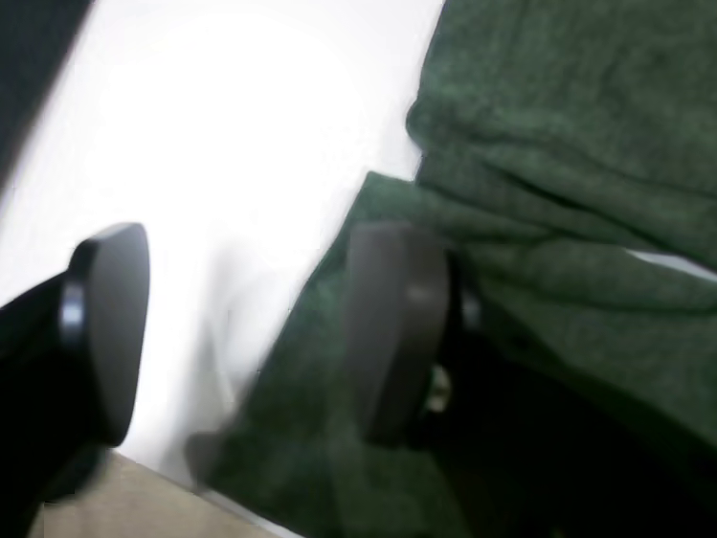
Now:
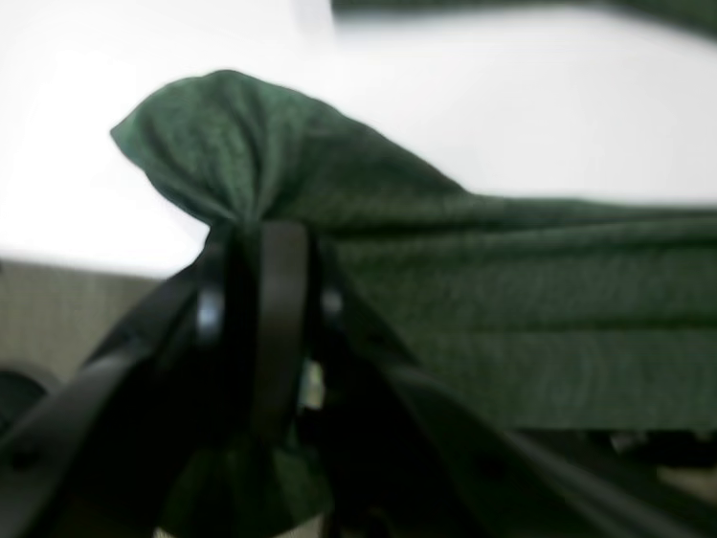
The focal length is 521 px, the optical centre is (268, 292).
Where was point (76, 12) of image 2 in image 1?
[259, 287]
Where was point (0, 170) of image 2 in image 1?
[155, 391]
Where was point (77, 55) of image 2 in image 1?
[248, 320]
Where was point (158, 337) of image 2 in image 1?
on the gripper
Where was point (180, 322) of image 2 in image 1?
on the gripper
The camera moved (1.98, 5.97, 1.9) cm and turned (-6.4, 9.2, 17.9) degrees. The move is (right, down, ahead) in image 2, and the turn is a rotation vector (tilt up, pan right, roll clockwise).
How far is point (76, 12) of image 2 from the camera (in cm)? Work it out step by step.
Same point in image 1: (259, 287)
Lens distortion: small
Without the rotation = (259, 287) rotated by (6.4, -9.2, -17.9) degrees = (165, 245)
Shift in y = 245 - 12 = 233 px
Pixels from centre = 245 - 292 = -47 px
Depth = (focal length * move down - pixels from centre * move ahead) / shift = (521 * 5.97 - (-47) * 1.9) / 233 = (3110.37 - (-89.3)) / 233 = 3199.67 / 233 = 13.7 cm
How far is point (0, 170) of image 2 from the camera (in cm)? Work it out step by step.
Same point in image 1: (155, 391)
Lens distortion: small
Without the rotation = (155, 391) rotated by (6.4, -9.2, -17.9) degrees = (96, 379)
Shift in y = 379 - 170 = 209 px
Pixels from centre = 379 - 292 = 87 px
Depth = (focal length * move down - pixels from centre * move ahead) / shift = (521 * 5.97 - 87 * 1.9) / 209 = (3110.37 - 165.3) / 209 = 2945.07 / 209 = 14.1 cm
